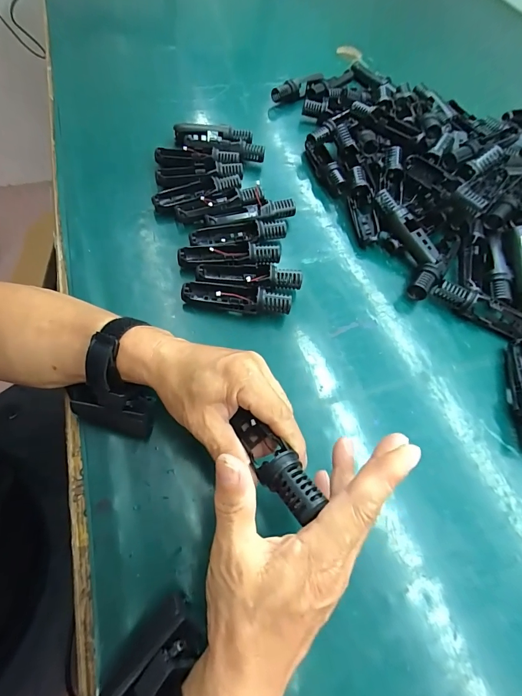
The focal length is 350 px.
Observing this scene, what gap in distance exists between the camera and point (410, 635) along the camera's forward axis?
29.3 centimetres

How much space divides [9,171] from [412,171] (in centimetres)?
163.8

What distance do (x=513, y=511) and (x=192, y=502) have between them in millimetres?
289

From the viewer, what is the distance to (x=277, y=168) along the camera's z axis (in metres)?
0.528

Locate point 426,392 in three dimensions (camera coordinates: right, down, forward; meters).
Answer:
(0.172, 0.045, 0.389)

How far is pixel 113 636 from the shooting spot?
0.257m

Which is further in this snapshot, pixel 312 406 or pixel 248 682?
pixel 312 406

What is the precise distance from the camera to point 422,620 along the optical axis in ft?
0.977

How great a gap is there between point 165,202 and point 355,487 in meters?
0.405

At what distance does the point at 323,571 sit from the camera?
0.662ft

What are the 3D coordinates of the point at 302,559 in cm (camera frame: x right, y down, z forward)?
(2.1, 11.6, 20.3)

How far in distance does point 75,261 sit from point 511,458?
0.519 m

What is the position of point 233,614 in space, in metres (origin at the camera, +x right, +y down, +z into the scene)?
(-0.017, 0.144, 0.199)

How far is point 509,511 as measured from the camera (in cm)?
34.7

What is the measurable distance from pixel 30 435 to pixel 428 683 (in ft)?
1.632

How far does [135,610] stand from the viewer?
266 millimetres

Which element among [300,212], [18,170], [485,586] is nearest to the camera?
[485,586]

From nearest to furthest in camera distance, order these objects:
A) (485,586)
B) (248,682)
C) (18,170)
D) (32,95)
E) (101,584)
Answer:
(248,682), (101,584), (485,586), (32,95), (18,170)

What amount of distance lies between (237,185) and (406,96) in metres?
0.391

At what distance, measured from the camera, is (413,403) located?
0.382m

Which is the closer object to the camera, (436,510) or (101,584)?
(101,584)

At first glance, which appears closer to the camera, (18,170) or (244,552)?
(244,552)

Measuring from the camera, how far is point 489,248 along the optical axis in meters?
0.472
